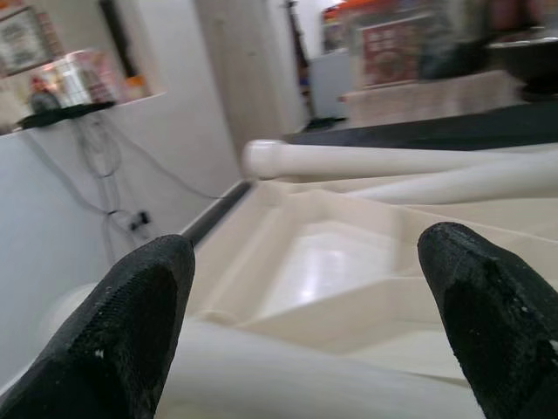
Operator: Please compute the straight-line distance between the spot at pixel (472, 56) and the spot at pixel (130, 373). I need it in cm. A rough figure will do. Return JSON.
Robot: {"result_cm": 119}
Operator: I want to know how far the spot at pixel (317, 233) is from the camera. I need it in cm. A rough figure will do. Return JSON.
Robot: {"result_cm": 32}
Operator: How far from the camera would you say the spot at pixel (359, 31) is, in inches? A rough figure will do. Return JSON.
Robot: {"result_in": 42}
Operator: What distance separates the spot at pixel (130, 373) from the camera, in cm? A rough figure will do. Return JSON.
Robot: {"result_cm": 7}
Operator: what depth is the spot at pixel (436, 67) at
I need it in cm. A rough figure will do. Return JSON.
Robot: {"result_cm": 101}
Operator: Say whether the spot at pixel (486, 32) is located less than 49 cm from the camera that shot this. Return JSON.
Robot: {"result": false}
